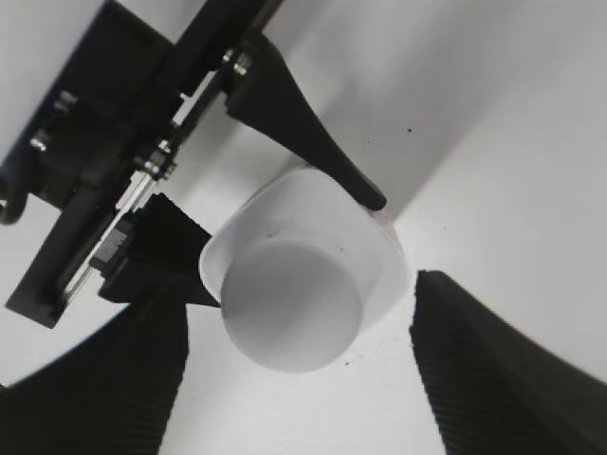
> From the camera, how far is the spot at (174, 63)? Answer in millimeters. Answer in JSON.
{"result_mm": 123}
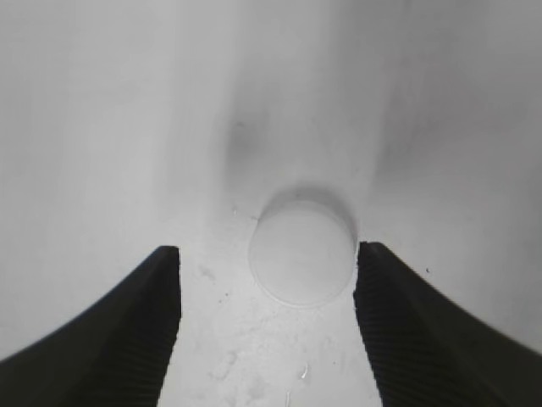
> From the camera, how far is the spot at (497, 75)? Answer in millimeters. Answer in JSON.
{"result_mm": 134}
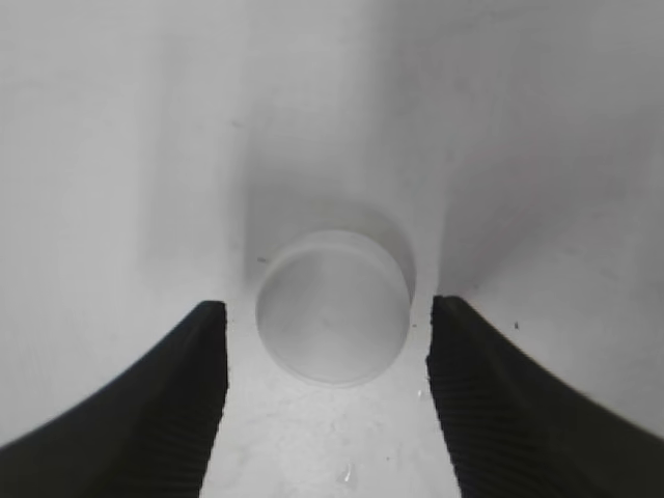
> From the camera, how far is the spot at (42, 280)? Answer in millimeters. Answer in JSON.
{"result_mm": 139}
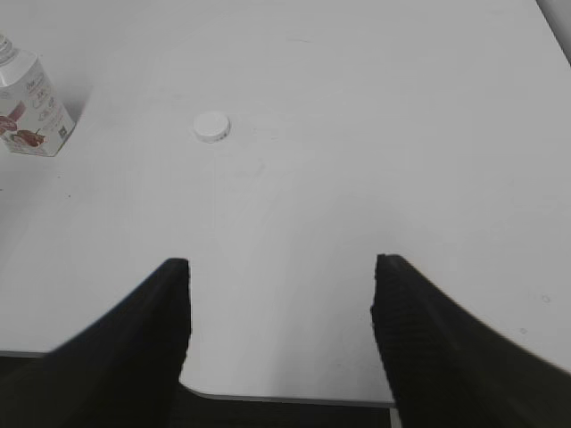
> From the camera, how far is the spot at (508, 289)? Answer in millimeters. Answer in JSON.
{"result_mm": 371}
